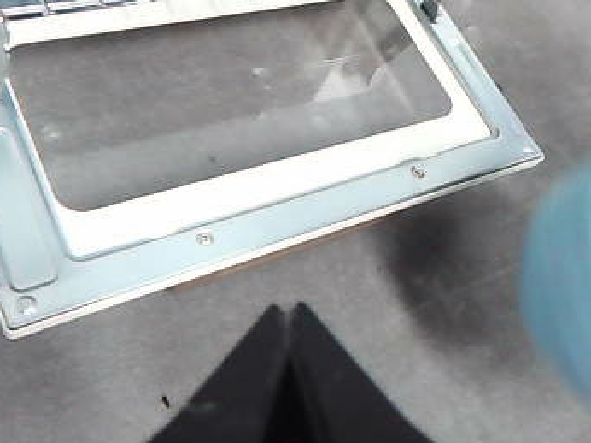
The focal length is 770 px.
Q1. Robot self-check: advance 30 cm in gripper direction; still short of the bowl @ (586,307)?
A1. Nope

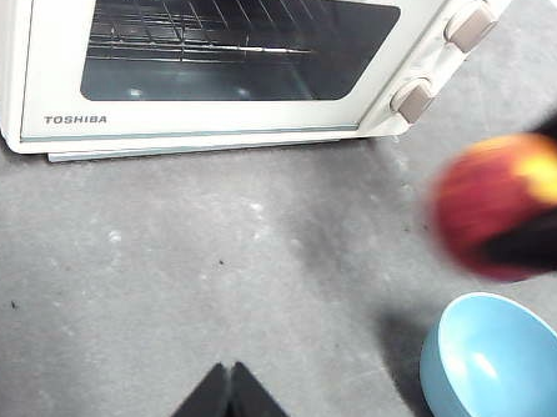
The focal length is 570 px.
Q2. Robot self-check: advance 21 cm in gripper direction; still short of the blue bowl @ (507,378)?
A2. Yep

